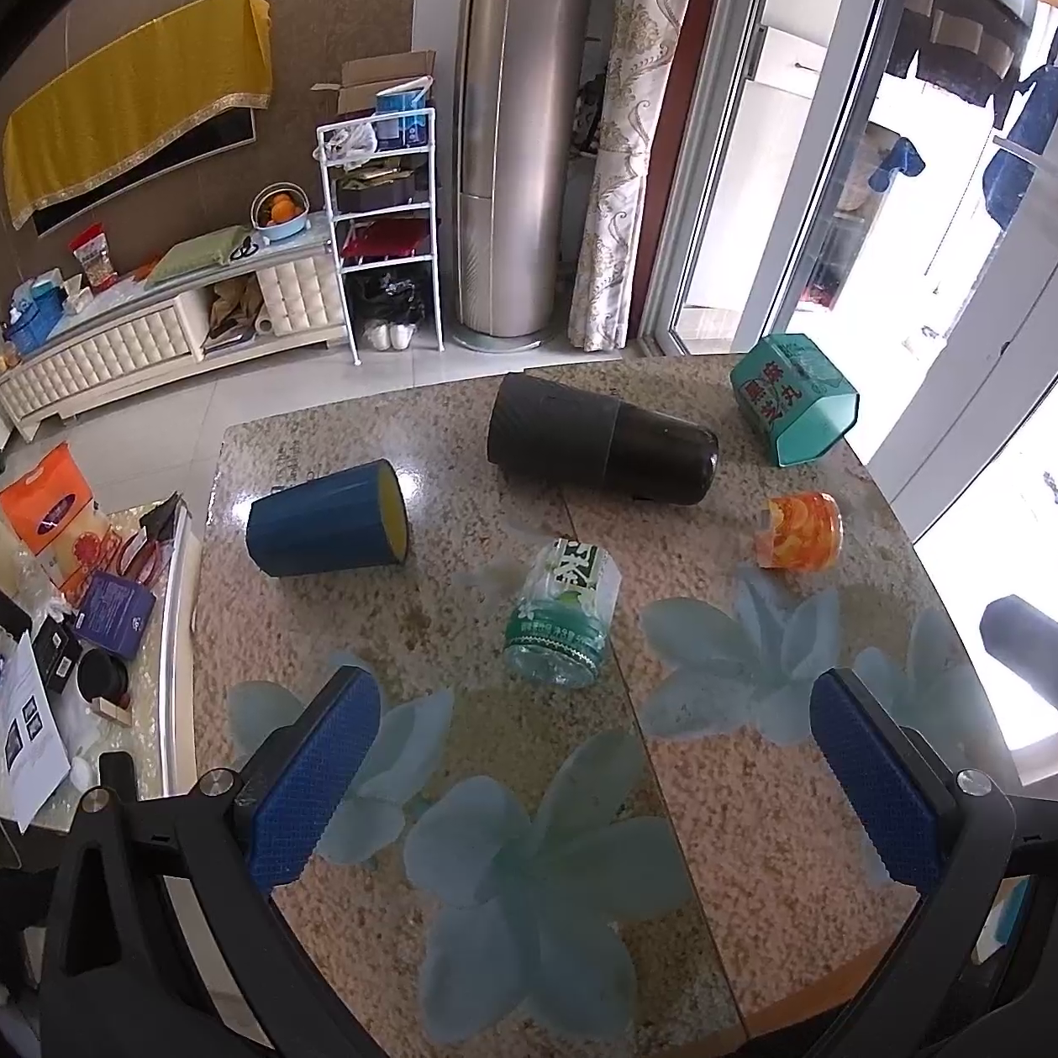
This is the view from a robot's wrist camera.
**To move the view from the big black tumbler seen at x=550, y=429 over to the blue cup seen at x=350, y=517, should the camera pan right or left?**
left

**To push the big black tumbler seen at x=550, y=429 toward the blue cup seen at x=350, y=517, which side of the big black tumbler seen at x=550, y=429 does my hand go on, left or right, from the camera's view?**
right

